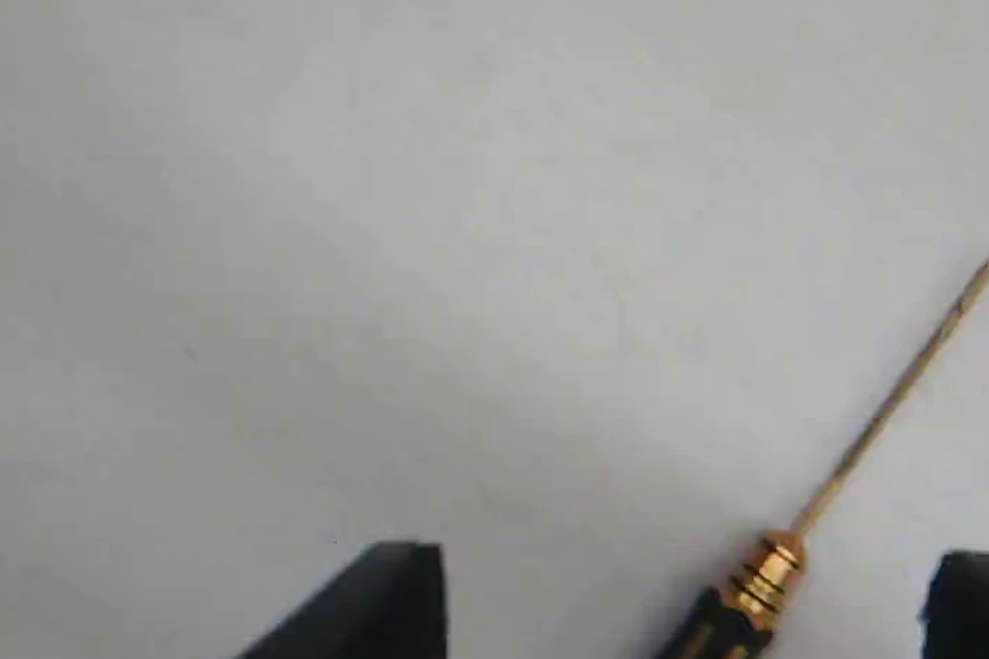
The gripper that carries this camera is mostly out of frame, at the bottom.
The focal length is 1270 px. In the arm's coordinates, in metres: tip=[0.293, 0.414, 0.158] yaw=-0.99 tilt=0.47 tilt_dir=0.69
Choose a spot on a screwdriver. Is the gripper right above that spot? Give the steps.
Screwdriver: at (729, 638)
Spot straight below the gripper: (707, 543)
Offset right in the image ≈ 0.005 m
Offset up in the image ≈ -0.020 m
Image right, in the arm's axes = (cos(yaw), sin(yaw)) = (cos(-0.99), sin(-0.99)) = (0.549, -0.836)
Image up, in the arm's axes = (-sin(yaw), cos(yaw)) = (0.836, 0.549)
Move = offset right × image right + offset up × image up = 0.005 × (0.549, -0.836) + (-0.020) × (0.836, 0.549) = (-0.014, -0.015) m
New position = tip + move = (0.293, 0.414) + (-0.014, -0.015) = (0.279, 0.399) m
Distance to move = √((-0.014)² + (-0.015)²) = 0.021 m
Lined up (within 0.02 m)? 0.021 ≥ 0.02, so no
